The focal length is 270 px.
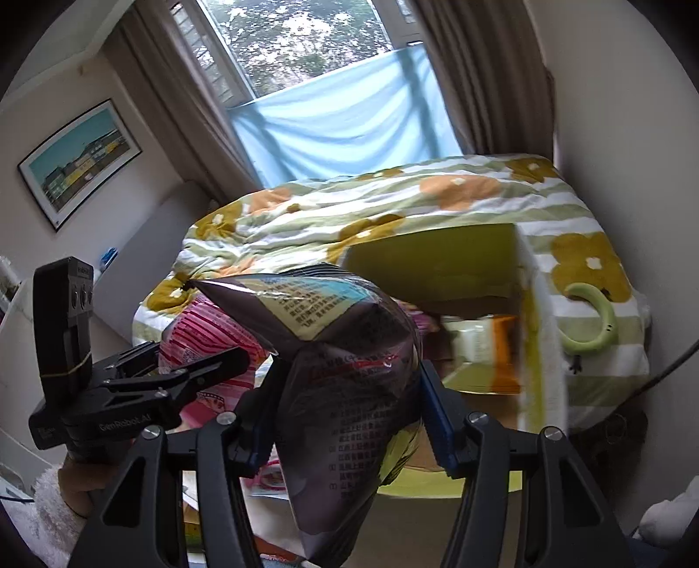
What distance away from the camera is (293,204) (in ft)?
3.944

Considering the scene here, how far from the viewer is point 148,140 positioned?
114.6 centimetres

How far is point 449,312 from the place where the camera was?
1.297ft

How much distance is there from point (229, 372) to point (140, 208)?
1.684 meters

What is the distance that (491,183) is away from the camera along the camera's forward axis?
0.810 meters

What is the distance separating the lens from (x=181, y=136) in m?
1.191

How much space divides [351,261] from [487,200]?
68.9cm

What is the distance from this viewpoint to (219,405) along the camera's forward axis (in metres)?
0.143

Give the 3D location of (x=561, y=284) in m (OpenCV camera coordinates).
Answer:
(0.529, -0.034, 0.517)

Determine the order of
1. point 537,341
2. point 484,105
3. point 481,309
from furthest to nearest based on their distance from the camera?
point 484,105 → point 481,309 → point 537,341

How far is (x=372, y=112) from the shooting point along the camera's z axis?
4.017ft

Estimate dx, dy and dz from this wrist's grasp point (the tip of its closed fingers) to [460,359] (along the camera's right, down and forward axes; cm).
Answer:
(13.0, 3.7, 16.3)

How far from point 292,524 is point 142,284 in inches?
52.43

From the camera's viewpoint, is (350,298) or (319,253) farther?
(319,253)

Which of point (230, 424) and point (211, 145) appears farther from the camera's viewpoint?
point (211, 145)

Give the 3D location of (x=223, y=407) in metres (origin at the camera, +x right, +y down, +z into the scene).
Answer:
(-0.079, 0.069, 0.145)

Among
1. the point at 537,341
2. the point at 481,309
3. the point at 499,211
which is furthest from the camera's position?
the point at 499,211

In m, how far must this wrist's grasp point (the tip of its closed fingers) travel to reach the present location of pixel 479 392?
0.229

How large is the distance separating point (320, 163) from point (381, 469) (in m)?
1.706

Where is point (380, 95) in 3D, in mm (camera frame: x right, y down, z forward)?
(162, -1092, 1132)

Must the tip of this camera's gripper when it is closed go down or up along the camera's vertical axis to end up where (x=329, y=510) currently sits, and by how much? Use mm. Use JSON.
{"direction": "down", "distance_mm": 36}

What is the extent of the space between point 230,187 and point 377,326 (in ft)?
5.784

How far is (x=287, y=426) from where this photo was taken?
83mm

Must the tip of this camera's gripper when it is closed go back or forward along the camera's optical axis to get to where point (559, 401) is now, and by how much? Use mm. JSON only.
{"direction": "forward", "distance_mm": 27}

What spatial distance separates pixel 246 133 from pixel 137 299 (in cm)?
118.7

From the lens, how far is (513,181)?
0.782m

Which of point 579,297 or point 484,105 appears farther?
point 484,105
